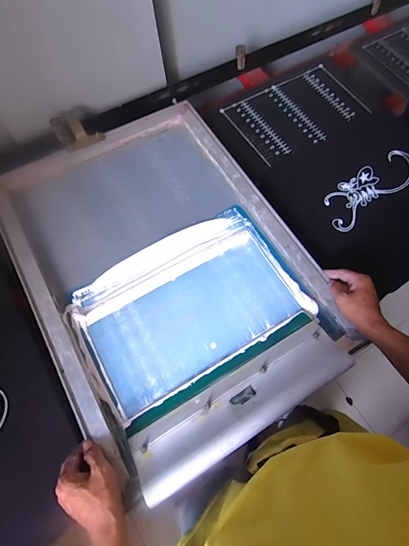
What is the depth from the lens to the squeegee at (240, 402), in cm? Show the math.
Edge pixels: (138, 475), (338, 343)
True span across the view ≈ 37.5 cm
Span in pixels = √((338 − 138)² + (475 − 343)²) = 240 px
Focal length ≈ 340 px
Distance from the camera = focal length × true span / span in pixels = 340 × 37.5 / 240 = 53.1 cm
